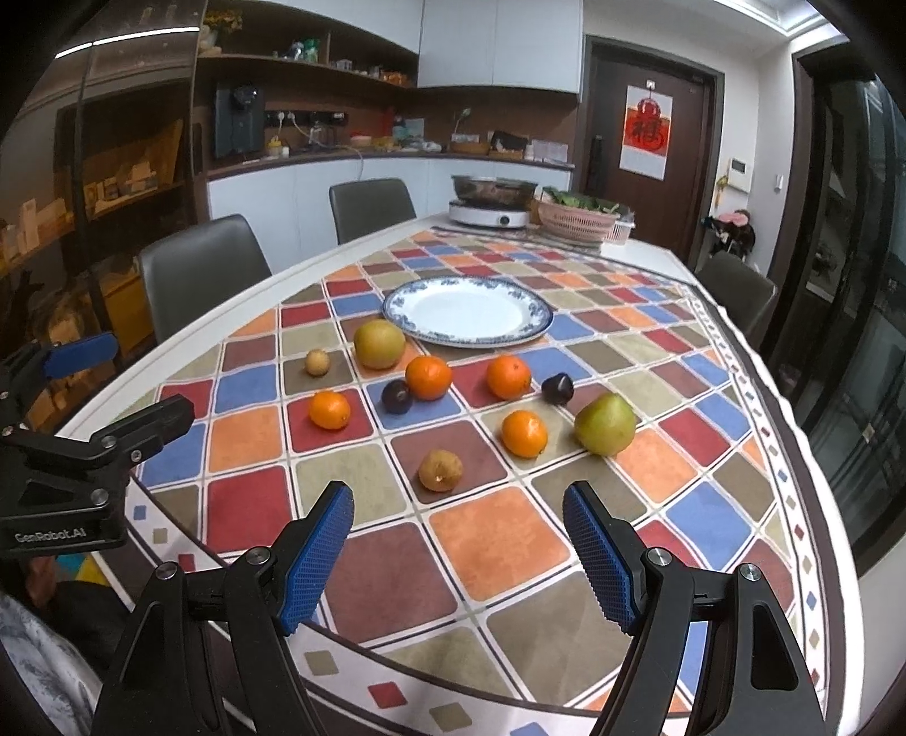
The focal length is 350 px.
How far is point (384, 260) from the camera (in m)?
0.629
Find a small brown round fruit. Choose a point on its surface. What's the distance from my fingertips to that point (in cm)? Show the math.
Where the fingertips would meet: pixel (461, 486), depth ≈ 12.9 cm
Small brown round fruit: pixel (441, 469), depth ≈ 21.8 cm
Forward = object depth - fingertip depth = 21.8 - 12.9 = 8.9 cm
Right of the fingertips ≈ -1.2 cm
Down from the fingertips ≈ 1.3 cm
Straight-line distance = √(forward² + right² + down²) = √(8.9² + (-1.2)² + 1.3²) = 9.1 cm
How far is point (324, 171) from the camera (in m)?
1.146
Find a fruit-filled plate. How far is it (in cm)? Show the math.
Location: (441, 310)
Opposite edges: (382, 311), (552, 313)
Apparent size = √((552 - 382)² + (313 - 311)²) = 170 px
Real size ≈ 21.6 cm
Distance from the camera = focal length · real size / apparent size = 350 · 21.6 / 170 = 44.5 cm
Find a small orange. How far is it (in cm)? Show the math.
Location: (429, 376)
Opposite edges: (405, 378), (452, 378)
Apparent size = 452 - 405 = 47 px
Real size ≈ 3.9 cm
Distance from the camera = focal length · real size / apparent size = 350 · 3.9 / 47 = 29.0 cm
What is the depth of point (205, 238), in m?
0.696
